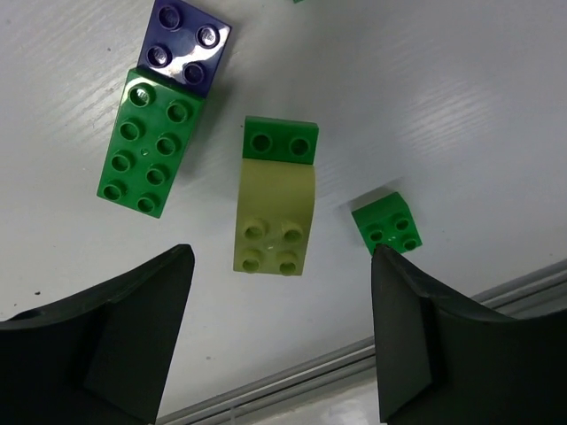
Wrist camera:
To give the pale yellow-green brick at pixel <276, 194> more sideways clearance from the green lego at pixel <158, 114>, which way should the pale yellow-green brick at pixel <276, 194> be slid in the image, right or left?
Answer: right
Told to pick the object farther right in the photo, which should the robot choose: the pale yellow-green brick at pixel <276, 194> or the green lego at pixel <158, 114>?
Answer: the pale yellow-green brick
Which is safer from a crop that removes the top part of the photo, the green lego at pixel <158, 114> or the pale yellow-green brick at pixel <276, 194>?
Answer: the pale yellow-green brick
